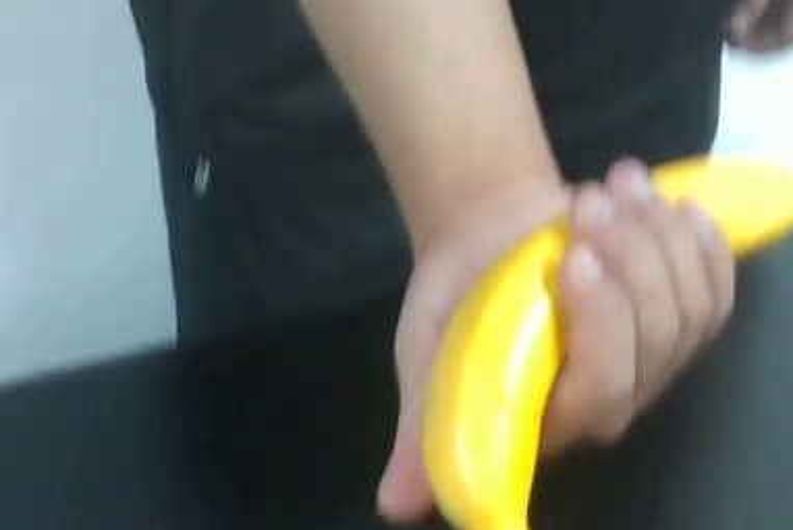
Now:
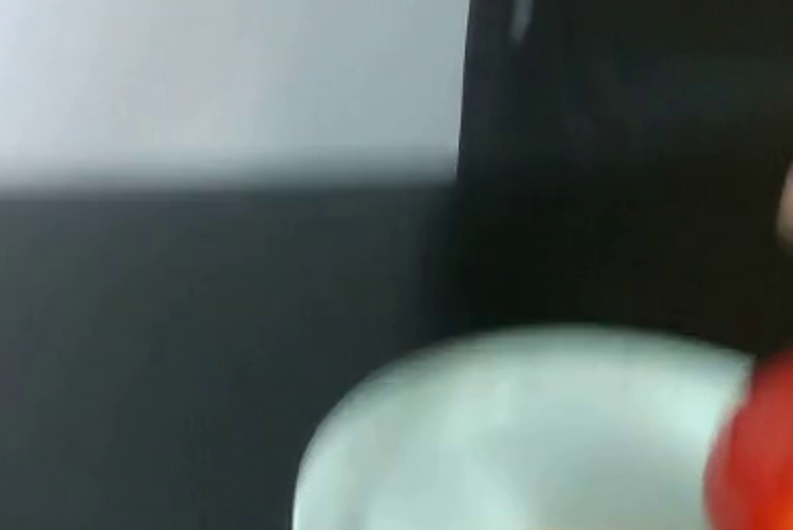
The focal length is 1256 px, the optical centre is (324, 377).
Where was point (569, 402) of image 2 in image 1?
out of view
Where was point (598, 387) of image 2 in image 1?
out of view
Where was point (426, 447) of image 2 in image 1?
out of view
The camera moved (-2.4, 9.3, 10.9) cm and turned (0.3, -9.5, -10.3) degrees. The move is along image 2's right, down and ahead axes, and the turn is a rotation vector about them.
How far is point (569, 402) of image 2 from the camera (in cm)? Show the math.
Match in image 1: out of view, so can't triangulate
Depth ≈ 38.6 cm
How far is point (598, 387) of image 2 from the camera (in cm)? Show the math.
Match in image 1: out of view, so can't triangulate
Depth ≈ 39.1 cm
